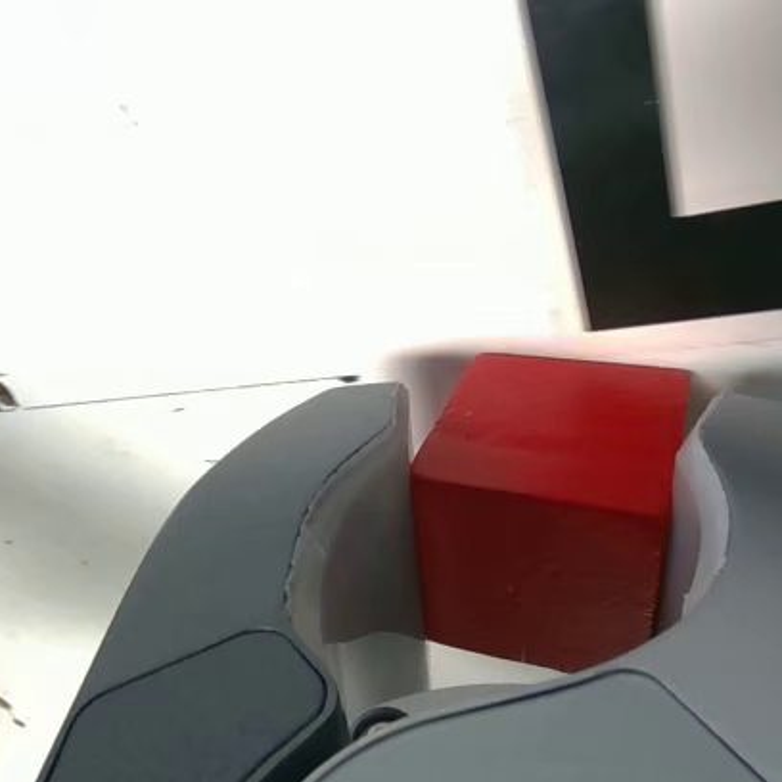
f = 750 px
Input: How far is the red cube from me, looking through this camera?
[a] 2.5 inches
[b] 4.4 inches
Output: b
Input: How wide do my fingers need to spread to hold the red cube?
[a] 6.9 inches
[b] 4.2 inches
[c] 2.5 inches
[d] 1.5 inches
Output: d
